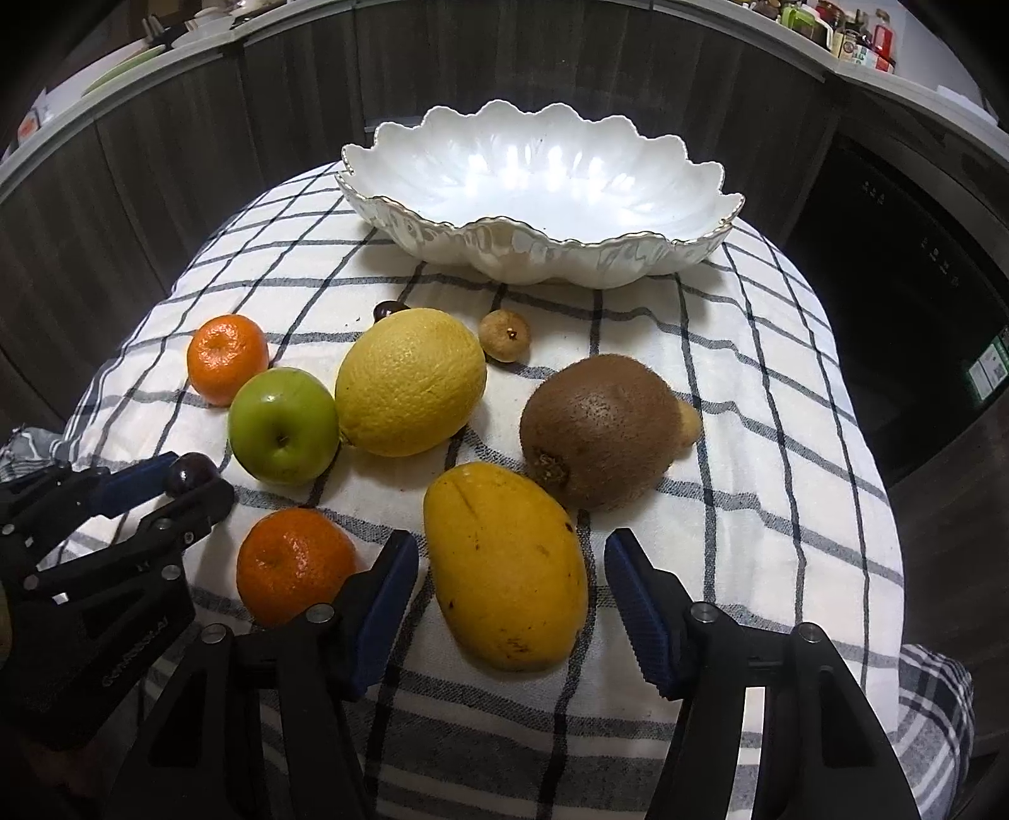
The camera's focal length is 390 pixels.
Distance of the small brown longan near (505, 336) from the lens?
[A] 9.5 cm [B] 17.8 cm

[B] 17.8 cm

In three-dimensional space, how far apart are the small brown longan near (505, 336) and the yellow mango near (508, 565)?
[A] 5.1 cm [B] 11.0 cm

[B] 11.0 cm

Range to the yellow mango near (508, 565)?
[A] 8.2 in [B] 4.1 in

[B] 4.1 in

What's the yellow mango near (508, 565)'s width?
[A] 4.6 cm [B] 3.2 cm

[A] 4.6 cm

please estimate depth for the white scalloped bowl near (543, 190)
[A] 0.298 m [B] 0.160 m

[A] 0.298 m

